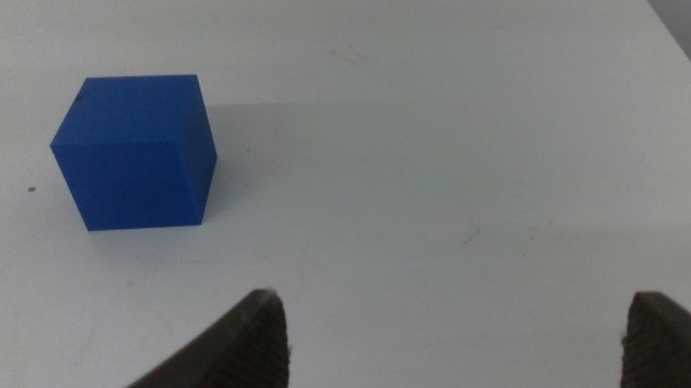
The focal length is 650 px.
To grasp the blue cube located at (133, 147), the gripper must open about 7.1 cm.
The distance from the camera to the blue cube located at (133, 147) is 27.3 cm.
